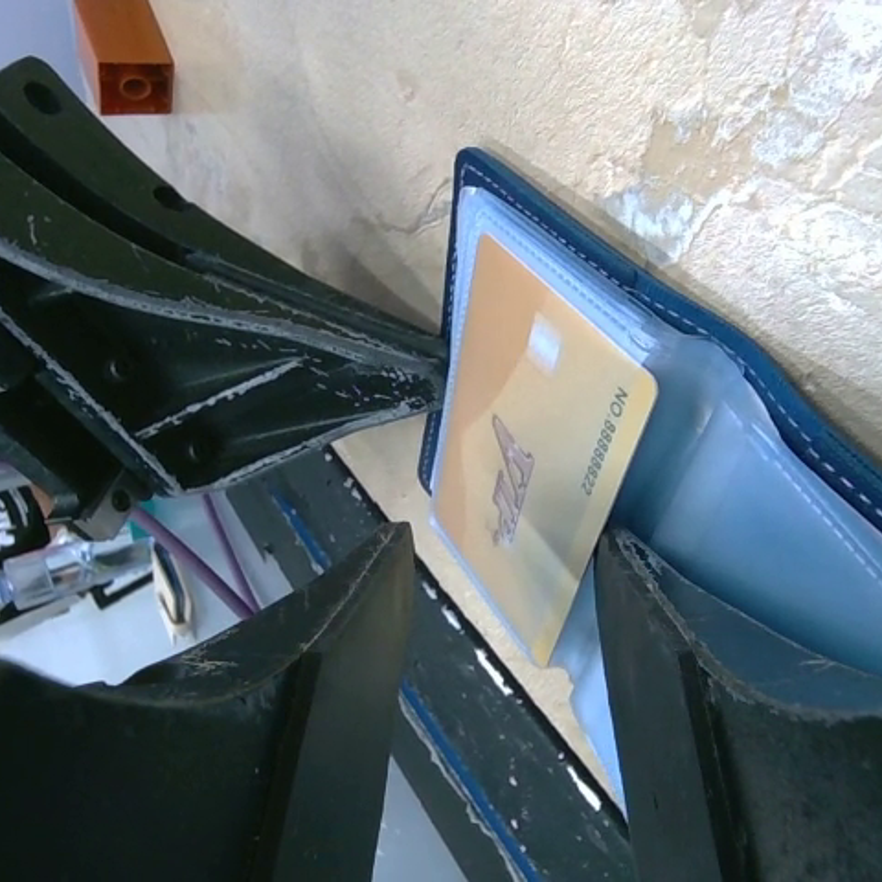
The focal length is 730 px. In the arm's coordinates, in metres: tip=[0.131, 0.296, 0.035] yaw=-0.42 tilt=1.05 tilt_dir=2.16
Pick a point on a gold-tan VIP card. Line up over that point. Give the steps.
Gold-tan VIP card: at (550, 403)
Where the gripper would land: (539, 525)
Gap right in the picture ≈ 0.004 m
Gap up in the picture ≈ 0.029 m
Picture right, in the arm's axes = (cos(yaw), sin(yaw)) = (cos(-0.42), sin(-0.42)) = (0.913, -0.408)
Picture up, in the arm's axes = (-sin(yaw), cos(yaw)) = (0.408, 0.913)
Move = gap right * picture right + gap up * picture up = 0.004 * (0.913, -0.408) + 0.029 * (0.408, 0.913) = (0.015, 0.025) m
Goal = tip + move = (0.131, 0.296) + (0.015, 0.025) = (0.146, 0.321) m
Length of the move = sqrt(0.015^2 + 0.025^2) = 0.029 m
Lined up before the move (within 0.02 m)? 0.029 >= 0.02, so no
